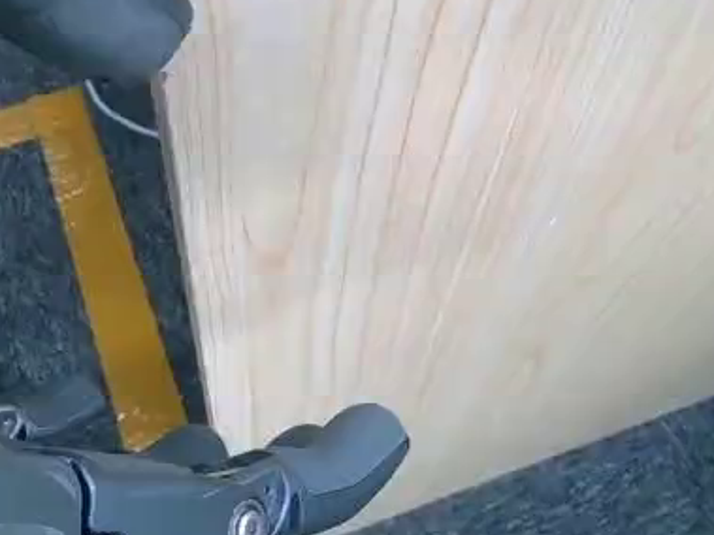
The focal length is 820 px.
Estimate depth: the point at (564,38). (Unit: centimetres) about 23 cm
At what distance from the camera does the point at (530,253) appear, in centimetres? about 35 cm
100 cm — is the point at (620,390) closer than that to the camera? yes
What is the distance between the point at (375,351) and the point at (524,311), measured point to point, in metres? about 0.08 m
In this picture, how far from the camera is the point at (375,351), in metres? about 0.38 m
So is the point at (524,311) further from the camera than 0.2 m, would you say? yes
